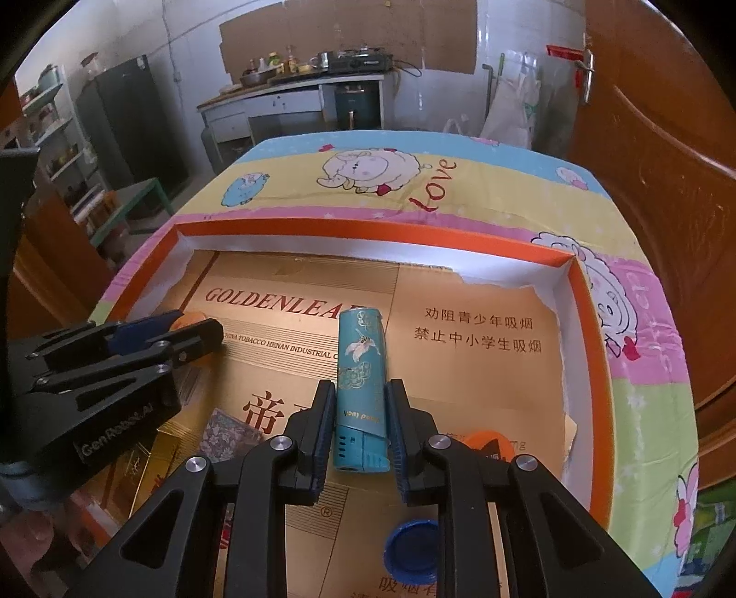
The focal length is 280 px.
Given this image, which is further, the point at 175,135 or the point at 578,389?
the point at 175,135

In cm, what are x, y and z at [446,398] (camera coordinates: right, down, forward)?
(4.0, 3.9, 12.6)

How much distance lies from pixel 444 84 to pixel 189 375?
6.496 feet

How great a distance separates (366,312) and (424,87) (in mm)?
1908

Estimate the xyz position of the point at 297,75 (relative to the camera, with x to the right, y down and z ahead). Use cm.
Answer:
(-35.0, -128.7, 109.3)

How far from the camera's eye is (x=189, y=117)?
5.666 feet

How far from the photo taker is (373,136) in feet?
1.125

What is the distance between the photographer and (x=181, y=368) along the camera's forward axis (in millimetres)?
144

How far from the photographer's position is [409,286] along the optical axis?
16.7cm

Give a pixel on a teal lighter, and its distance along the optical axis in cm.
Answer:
[360,368], 12.3 cm

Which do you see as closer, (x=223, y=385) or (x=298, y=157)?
(x=223, y=385)

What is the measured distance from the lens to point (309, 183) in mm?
264

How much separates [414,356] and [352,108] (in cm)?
164.0

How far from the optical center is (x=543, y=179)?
0.259 m

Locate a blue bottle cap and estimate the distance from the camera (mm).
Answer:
[412,548], 81 mm

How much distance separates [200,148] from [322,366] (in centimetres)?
286.8

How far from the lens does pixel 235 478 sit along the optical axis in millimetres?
61

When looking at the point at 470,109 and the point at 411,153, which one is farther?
the point at 470,109

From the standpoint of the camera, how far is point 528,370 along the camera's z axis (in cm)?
12.8

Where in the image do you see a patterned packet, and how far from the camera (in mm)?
(226, 435), 103 mm
